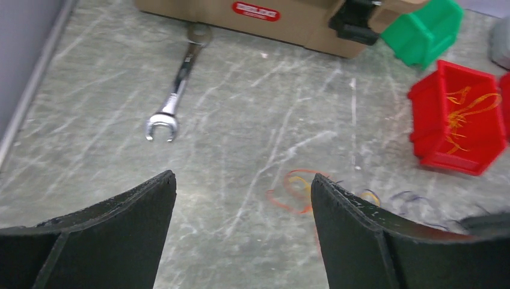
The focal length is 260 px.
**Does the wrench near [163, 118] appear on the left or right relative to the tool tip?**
Hmm, left.

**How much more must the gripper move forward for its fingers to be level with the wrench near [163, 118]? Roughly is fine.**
0.20 m along the approach axis.

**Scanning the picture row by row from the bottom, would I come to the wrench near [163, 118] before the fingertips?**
No.

